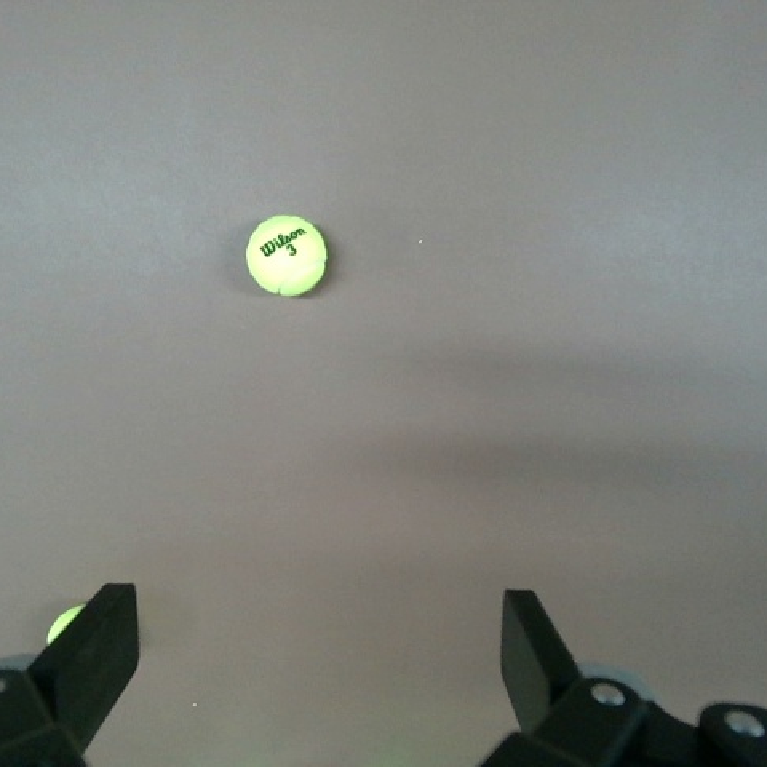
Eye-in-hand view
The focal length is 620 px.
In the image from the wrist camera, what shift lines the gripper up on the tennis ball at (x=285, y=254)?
0.052 m left; 0.143 m up
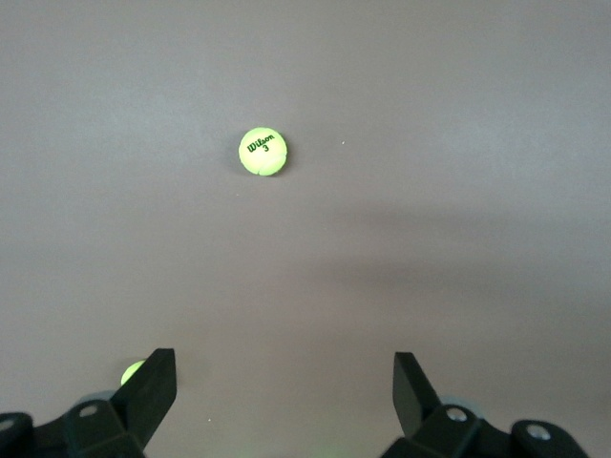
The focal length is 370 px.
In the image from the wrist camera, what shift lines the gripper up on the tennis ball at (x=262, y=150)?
0.055 m left; 0.146 m up
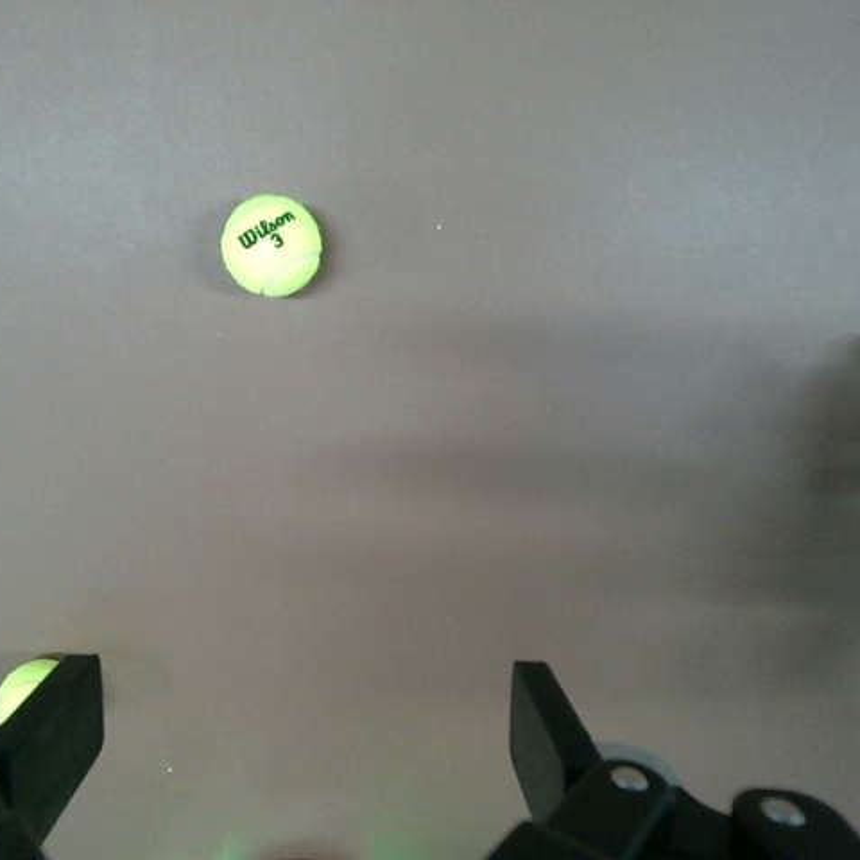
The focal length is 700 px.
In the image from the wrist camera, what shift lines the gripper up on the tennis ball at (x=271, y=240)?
0.043 m left; 0.165 m up
